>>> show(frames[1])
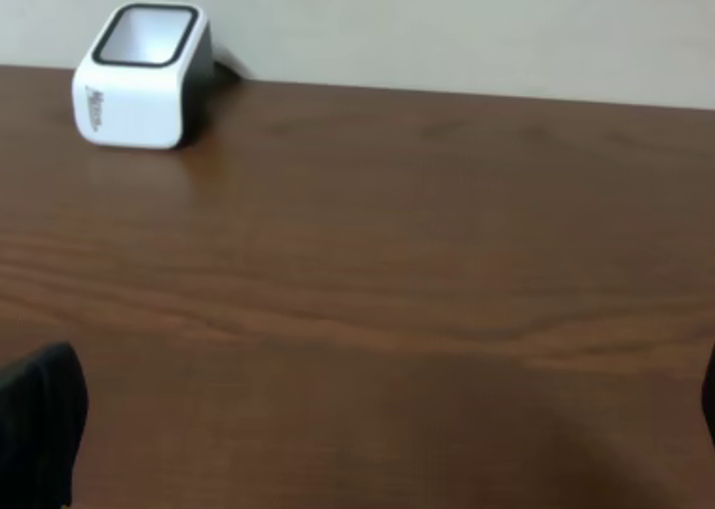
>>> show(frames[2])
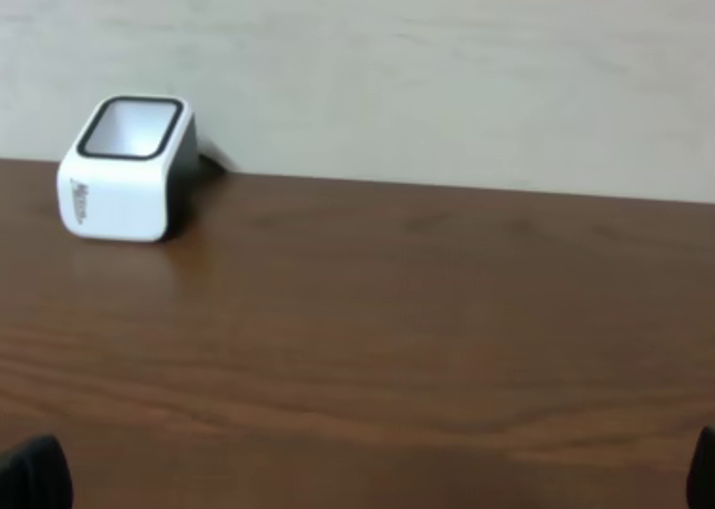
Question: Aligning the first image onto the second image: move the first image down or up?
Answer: Down

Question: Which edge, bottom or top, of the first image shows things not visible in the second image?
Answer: Bottom

